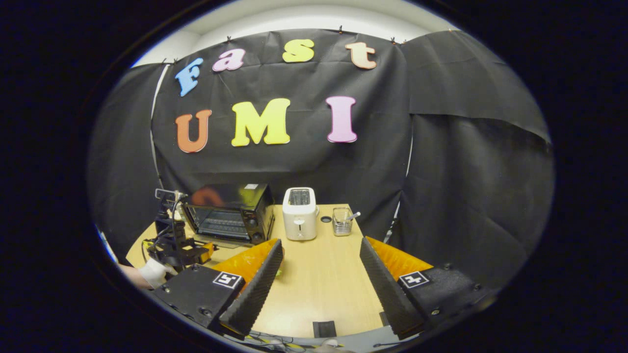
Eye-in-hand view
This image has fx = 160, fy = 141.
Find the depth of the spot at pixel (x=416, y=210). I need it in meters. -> Roughly 0.813 m from the viewpoint.
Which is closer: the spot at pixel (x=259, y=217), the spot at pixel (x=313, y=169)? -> The spot at pixel (x=259, y=217), it seems.
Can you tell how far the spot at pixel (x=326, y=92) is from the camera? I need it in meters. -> About 0.766 m from the camera.
